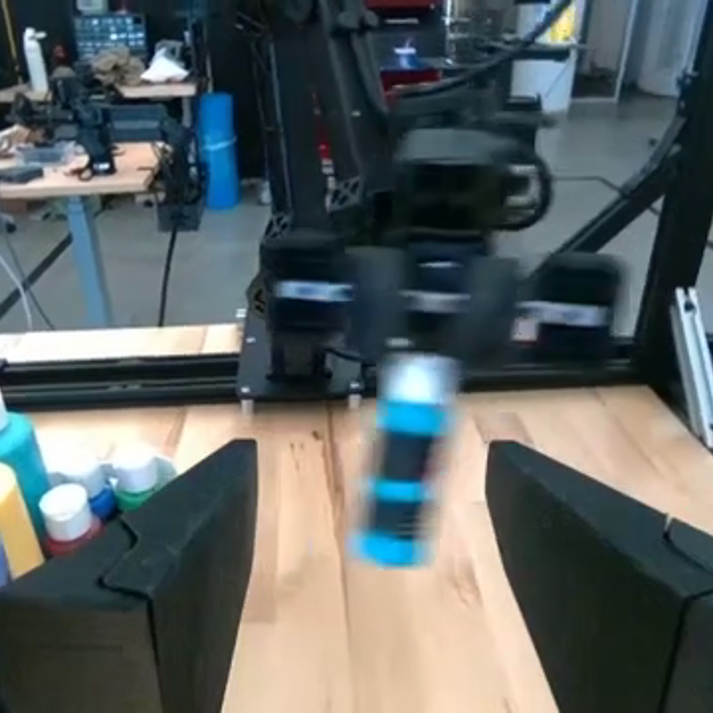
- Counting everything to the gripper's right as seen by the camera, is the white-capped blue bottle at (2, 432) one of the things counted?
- no
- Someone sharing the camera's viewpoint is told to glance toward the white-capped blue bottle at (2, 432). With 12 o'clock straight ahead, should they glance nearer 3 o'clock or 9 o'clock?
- 9 o'clock
